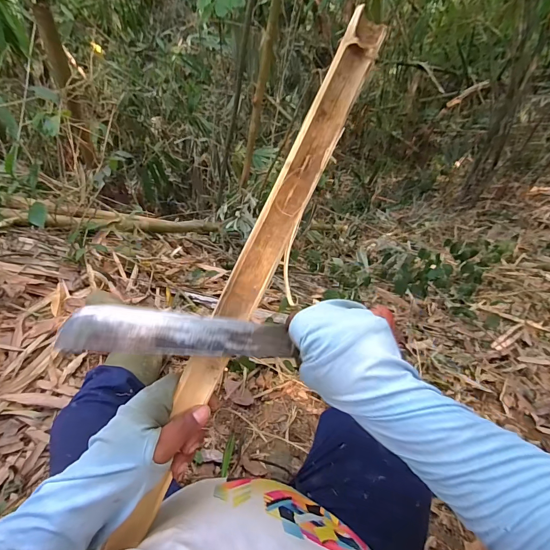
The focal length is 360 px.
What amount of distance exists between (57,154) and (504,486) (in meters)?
2.501

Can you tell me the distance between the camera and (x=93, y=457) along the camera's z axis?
0.294m

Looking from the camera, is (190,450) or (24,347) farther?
(24,347)

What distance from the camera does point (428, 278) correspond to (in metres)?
2.088

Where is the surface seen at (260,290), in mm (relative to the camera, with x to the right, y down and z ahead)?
(-17, 17, 362)

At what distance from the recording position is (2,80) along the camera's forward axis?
6.350ft

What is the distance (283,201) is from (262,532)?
1.013ft

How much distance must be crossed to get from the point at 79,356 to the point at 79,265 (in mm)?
359

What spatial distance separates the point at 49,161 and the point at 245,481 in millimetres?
2301

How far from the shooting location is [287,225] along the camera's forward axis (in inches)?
14.67

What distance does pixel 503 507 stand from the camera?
0.975 feet

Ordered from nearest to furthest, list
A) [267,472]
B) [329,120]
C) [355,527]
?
[329,120], [355,527], [267,472]

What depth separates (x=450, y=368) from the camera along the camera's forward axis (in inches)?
58.98

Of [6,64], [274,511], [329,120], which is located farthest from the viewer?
[6,64]

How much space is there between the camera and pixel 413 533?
46.5cm

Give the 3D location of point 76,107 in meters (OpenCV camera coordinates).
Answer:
(-1.363, -1.131, 2.376)

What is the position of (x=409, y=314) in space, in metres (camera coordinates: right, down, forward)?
(0.667, 0.207, 1.871)

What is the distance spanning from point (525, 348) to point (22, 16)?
318.3 cm

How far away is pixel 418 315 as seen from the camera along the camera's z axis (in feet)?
6.137

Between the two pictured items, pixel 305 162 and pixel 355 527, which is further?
pixel 355 527

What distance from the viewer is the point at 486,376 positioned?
1544 mm

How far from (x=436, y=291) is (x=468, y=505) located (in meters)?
1.925

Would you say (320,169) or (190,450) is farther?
(320,169)
